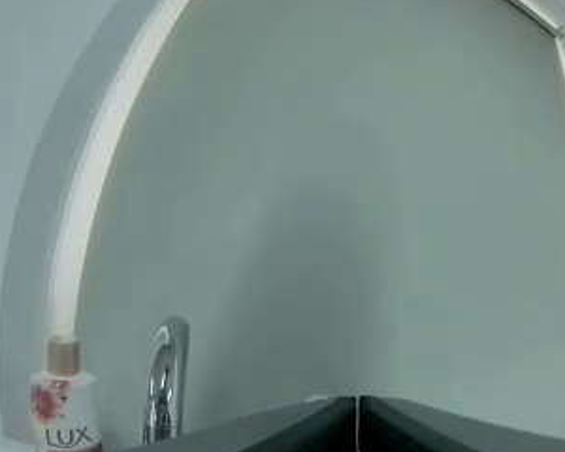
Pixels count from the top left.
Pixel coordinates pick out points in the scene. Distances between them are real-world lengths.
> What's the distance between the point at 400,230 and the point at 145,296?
511 mm.
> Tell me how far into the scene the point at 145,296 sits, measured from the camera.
488 mm.
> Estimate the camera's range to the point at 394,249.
560 mm.
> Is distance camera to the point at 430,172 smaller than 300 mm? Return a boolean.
False
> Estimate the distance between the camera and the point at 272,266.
523 mm.
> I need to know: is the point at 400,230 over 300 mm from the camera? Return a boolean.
True
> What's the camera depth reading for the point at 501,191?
647 mm.
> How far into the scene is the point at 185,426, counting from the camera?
431 mm.
